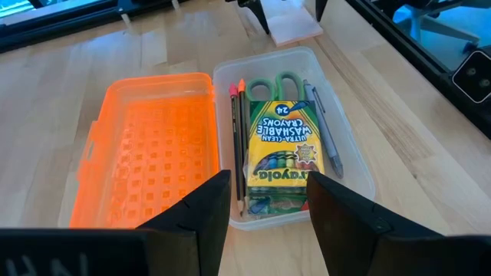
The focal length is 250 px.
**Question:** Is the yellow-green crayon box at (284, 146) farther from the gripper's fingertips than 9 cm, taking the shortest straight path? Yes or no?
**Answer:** yes

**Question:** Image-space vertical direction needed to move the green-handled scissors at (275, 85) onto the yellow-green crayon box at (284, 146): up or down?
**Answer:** down

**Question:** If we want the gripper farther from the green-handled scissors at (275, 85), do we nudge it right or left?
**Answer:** left

